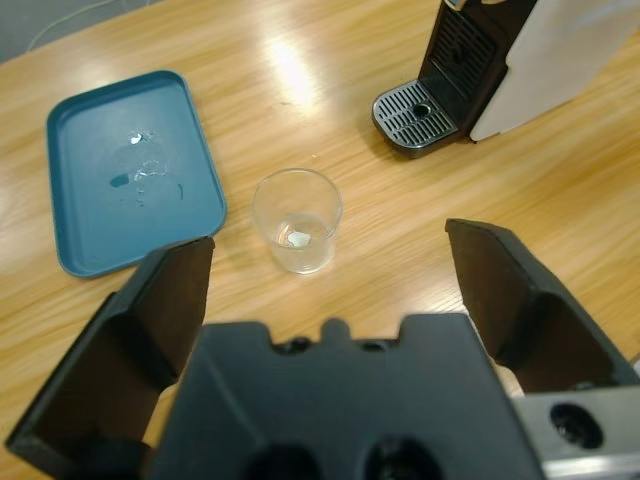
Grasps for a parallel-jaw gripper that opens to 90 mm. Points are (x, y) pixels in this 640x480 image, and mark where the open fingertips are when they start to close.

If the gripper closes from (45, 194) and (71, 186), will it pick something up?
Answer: Yes

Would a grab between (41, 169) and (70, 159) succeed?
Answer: Yes

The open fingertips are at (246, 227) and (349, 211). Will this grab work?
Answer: Yes

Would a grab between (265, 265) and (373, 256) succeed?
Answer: No

